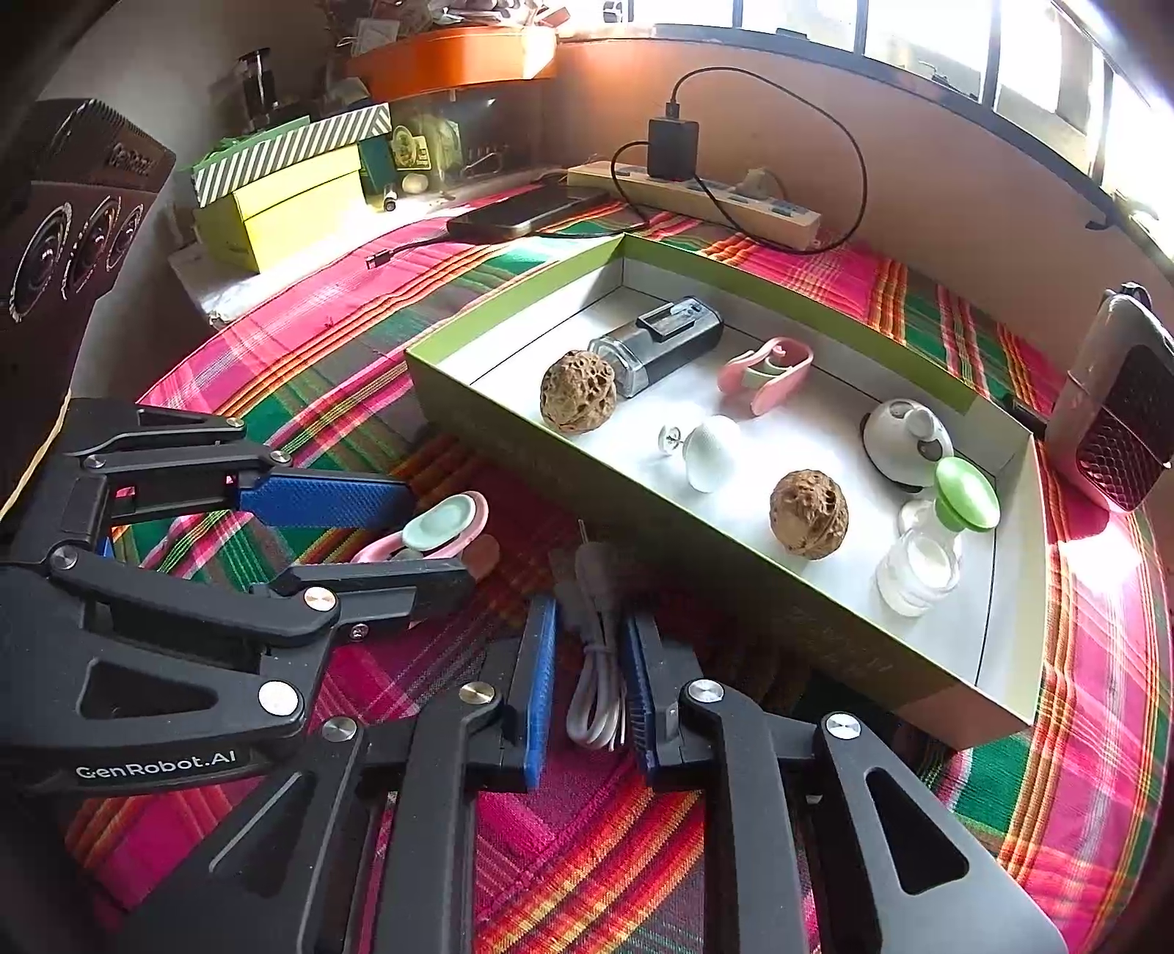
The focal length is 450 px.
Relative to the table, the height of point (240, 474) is 4.5 cm.
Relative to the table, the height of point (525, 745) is 4.3 cm.
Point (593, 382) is 2.6 cm above the table.
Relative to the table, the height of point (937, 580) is 1.9 cm.
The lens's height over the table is 12.5 cm.
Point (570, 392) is 2.6 cm above the table.
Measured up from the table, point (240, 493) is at 4.5 cm.
